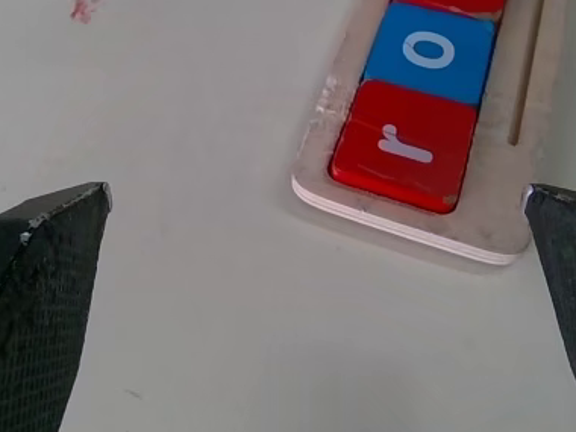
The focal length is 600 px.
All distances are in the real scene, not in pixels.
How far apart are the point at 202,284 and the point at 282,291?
0.061ft

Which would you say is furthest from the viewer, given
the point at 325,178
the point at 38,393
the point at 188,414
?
the point at 325,178

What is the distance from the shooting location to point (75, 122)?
6.33 inches

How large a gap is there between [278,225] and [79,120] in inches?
2.48

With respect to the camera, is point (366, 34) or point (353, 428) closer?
point (353, 428)

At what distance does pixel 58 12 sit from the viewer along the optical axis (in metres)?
0.177

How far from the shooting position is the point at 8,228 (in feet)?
0.237

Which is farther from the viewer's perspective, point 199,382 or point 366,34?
point 366,34

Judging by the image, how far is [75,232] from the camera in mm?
85

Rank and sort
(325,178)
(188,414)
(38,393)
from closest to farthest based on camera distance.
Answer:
(38,393), (188,414), (325,178)

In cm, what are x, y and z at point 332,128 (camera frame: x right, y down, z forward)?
(1.2, -2.3, 15.7)

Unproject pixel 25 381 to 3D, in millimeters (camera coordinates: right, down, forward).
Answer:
(-30, 19, 69)

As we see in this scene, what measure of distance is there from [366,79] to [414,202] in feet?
0.120

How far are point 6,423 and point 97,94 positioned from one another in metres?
0.116

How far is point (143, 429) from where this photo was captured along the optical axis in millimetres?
126

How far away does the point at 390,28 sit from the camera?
0.548 ft

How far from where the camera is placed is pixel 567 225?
9.0 centimetres

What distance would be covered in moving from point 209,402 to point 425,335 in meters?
0.050

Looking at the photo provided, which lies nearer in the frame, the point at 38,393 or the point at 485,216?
the point at 38,393

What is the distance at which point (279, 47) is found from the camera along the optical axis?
0.170 metres

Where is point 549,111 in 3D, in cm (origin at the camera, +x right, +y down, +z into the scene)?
(7.0, -2.8, 16.1)

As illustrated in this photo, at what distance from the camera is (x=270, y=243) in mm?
146

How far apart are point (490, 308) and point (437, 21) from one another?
8.1 cm
